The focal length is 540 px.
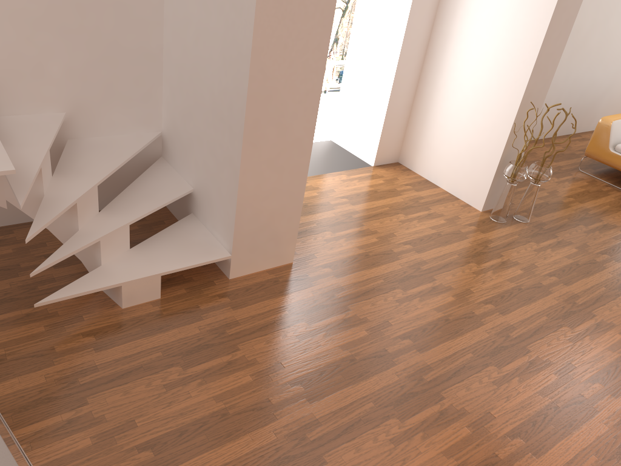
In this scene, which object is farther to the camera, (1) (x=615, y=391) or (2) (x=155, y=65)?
(2) (x=155, y=65)

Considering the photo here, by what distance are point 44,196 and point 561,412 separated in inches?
119

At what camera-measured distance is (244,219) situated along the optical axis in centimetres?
329

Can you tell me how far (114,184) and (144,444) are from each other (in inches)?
83.6

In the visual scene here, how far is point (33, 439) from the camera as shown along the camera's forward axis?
7.51ft

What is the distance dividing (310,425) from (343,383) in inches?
13.5

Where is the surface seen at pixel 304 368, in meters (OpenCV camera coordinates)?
(-0.03, 0.73, 2.90)

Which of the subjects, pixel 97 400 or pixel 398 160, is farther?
pixel 398 160

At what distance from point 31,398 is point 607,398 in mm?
3038

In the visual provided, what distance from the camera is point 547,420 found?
9.33 feet

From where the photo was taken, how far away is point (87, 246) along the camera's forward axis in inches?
115

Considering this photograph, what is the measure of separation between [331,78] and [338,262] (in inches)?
165

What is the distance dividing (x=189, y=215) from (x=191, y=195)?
5.5 inches

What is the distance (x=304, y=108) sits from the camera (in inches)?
123

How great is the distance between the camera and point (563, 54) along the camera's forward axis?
21.2 ft

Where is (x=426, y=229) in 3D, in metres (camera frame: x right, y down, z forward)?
(0.97, -0.03, 4.48)

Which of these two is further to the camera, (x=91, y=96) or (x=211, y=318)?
(x=91, y=96)

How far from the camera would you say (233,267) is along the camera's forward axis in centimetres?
344

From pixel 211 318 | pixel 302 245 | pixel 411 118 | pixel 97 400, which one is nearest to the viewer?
pixel 97 400

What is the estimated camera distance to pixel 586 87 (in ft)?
23.6

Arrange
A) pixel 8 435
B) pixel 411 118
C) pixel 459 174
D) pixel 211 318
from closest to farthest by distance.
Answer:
pixel 8 435, pixel 211 318, pixel 459 174, pixel 411 118

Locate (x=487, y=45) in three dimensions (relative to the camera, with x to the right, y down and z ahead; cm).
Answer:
(150, -159, 455)

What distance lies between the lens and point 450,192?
5180 millimetres
